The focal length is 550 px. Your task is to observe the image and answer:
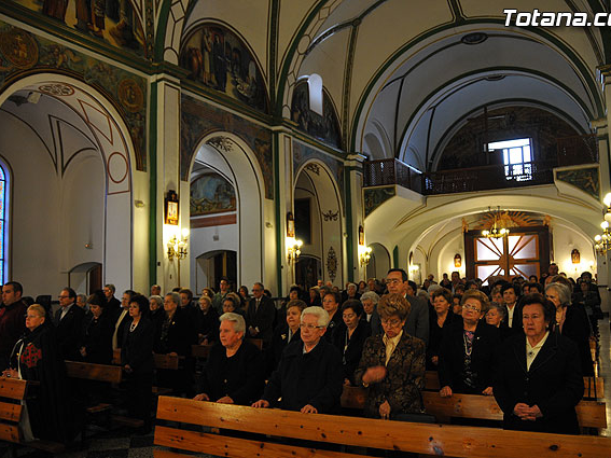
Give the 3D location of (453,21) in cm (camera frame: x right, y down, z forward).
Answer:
(472, -665, 1745)

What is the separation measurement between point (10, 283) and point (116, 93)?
5.42 meters

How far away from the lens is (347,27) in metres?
16.9

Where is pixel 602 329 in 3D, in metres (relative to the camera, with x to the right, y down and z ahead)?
(8.12, 2.73, 14.82)

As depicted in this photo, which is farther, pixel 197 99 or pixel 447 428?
pixel 197 99

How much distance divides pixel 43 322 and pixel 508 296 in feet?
16.1

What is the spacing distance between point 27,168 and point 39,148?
0.62 meters

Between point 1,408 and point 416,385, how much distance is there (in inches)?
145

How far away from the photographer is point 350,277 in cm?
1851

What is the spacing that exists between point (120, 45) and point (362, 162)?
1048 cm

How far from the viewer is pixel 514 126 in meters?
24.9

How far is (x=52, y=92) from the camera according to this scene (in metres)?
10.0

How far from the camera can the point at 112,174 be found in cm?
1118

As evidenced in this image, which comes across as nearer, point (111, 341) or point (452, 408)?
point (452, 408)

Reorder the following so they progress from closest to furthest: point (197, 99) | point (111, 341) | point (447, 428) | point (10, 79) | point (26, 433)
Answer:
1. point (447, 428)
2. point (26, 433)
3. point (111, 341)
4. point (10, 79)
5. point (197, 99)

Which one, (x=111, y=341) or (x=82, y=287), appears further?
(x=82, y=287)

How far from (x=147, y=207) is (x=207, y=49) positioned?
14.3ft

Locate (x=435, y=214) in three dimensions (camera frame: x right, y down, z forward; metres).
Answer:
(5.20, -0.56, 21.77)

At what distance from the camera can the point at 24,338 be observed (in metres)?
5.16

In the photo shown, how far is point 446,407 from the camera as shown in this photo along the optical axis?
3.99 metres

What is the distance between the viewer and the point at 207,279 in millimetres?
21012

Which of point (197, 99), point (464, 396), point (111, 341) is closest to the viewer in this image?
point (464, 396)

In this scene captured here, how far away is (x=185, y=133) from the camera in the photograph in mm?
12012
